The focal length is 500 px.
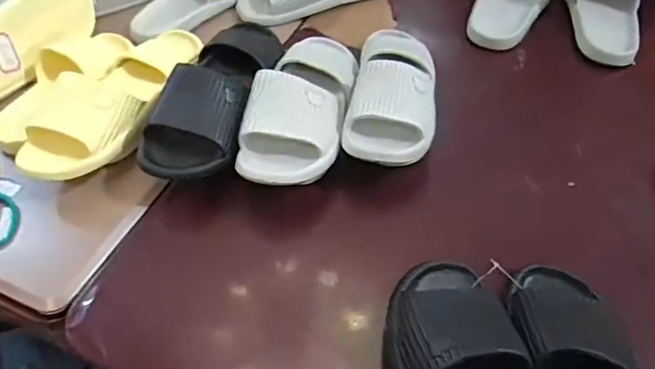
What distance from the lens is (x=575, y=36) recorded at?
0.801 meters

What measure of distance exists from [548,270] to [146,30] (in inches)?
26.00

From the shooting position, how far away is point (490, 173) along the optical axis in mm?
661

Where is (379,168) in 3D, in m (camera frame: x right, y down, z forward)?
(0.067, -0.020, 0.643)

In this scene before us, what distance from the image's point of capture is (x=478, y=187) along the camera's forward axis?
66.7 centimetres

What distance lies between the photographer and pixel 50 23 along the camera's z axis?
734 millimetres

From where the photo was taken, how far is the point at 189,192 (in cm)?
62.8

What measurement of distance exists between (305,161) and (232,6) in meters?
0.394

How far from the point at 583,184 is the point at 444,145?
176mm

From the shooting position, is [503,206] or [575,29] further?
[575,29]

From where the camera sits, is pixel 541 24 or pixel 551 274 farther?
pixel 541 24

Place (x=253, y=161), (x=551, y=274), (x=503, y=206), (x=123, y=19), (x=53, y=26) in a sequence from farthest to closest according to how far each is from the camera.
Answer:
(x=123, y=19) → (x=53, y=26) → (x=503, y=206) → (x=253, y=161) → (x=551, y=274)

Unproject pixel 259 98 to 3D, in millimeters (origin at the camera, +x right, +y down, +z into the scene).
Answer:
(-80, -101, 589)

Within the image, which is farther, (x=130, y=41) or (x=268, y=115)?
(x=130, y=41)

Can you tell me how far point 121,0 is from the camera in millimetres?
849

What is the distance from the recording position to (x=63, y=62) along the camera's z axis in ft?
2.221

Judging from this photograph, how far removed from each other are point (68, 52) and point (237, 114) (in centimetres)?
31.1

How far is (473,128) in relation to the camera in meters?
0.674

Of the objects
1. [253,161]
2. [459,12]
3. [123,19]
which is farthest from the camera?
[459,12]

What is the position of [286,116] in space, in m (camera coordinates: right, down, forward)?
(-0.048, -0.080, 0.585)

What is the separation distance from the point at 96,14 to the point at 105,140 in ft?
1.140

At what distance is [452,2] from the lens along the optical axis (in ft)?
3.285

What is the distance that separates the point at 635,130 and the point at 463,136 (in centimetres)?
31.7
